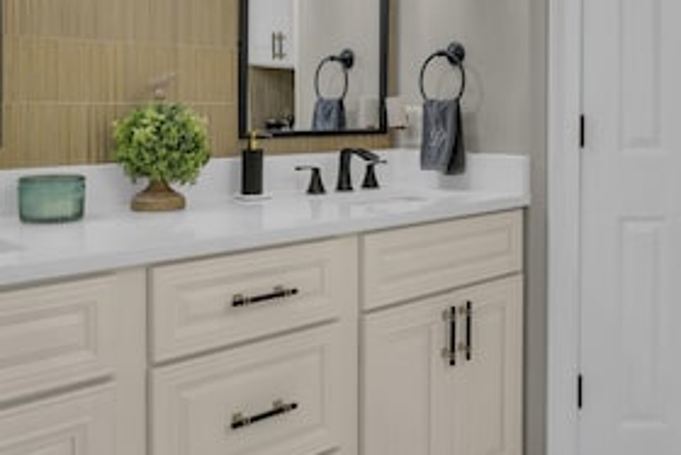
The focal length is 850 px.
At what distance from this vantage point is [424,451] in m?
2.29

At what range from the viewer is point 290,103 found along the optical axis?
104 inches

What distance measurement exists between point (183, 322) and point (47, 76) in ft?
2.59

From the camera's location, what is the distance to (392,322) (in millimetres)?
2159

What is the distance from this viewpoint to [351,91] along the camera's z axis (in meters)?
2.77

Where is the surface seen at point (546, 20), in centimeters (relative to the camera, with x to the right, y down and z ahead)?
(61, -61, 242)

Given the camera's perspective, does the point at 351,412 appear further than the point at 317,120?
No

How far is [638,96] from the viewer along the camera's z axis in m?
2.44

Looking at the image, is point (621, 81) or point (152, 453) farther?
point (621, 81)

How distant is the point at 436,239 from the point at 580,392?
75 cm

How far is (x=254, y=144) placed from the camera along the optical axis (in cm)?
252

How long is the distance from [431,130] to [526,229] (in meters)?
0.43

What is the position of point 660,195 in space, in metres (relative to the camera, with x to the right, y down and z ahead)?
(0.96, -0.09, 2.47)

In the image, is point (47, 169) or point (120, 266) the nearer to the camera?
point (120, 266)

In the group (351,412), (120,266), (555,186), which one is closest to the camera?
(120,266)

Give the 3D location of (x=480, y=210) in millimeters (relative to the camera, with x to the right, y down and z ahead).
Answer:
(392, -49, 2343)

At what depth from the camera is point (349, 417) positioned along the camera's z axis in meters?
2.10

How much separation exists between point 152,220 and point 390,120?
1.04 m

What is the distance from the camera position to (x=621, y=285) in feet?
8.29

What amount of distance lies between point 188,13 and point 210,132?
342mm

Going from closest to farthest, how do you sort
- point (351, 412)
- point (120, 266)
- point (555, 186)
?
point (120, 266) < point (351, 412) < point (555, 186)

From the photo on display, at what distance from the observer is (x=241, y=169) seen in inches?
98.5

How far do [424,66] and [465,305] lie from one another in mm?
844
